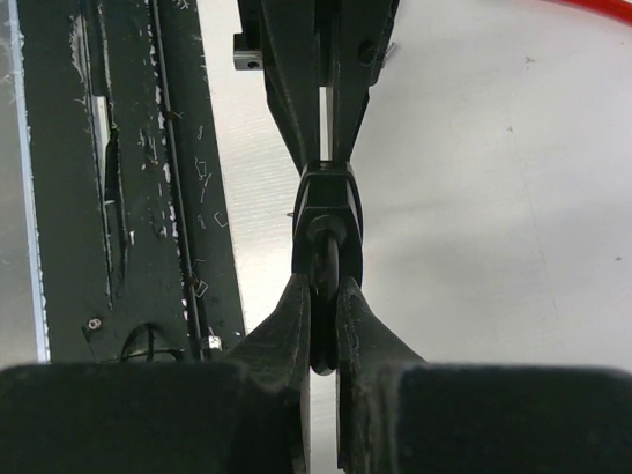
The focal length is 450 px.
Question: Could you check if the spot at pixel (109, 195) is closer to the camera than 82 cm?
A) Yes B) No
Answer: A

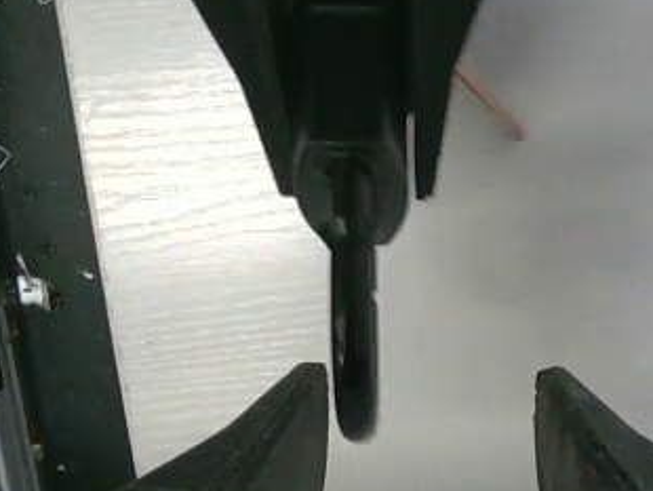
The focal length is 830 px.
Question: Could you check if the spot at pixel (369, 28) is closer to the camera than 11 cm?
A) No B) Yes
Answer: A

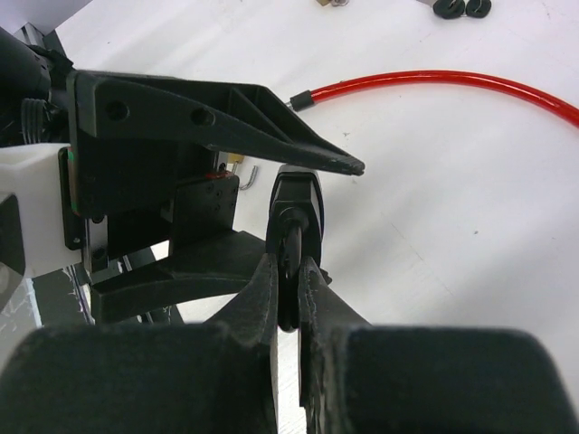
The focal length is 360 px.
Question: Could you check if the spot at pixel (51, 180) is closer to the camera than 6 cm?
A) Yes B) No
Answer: B

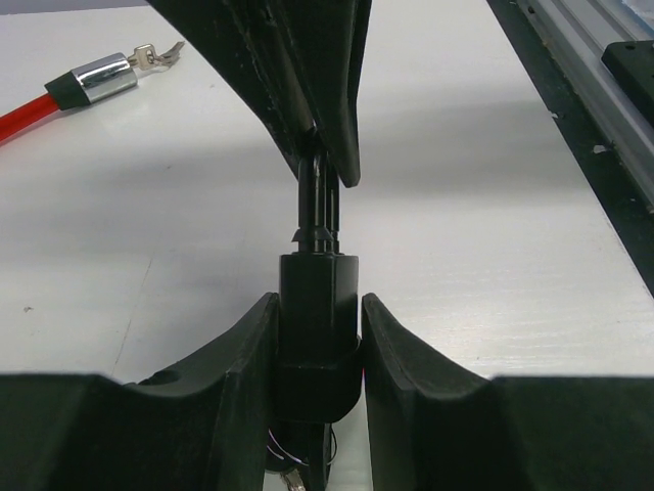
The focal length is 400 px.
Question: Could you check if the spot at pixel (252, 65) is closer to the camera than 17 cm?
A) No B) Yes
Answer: B

